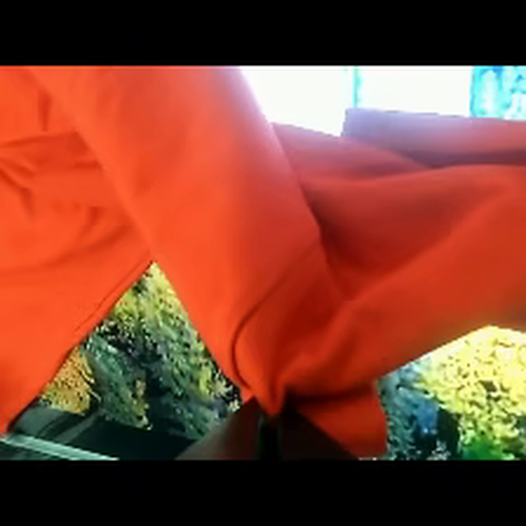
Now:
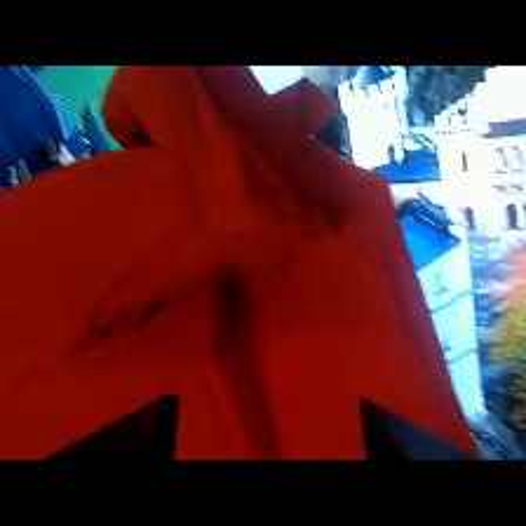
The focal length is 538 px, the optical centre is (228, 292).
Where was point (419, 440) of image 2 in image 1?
on the gripper
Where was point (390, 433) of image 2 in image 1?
on the gripper
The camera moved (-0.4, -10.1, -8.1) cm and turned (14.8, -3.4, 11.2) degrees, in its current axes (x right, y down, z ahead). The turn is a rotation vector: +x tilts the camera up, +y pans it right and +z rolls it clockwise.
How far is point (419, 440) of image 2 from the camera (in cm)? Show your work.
Same point in image 1: it moves with the camera, so can't triangulate
Estimated depth ≈ 12.8 cm
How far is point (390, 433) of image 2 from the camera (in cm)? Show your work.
Same point in image 1: it moves with the camera, so can't triangulate
Estimated depth ≈ 13.4 cm
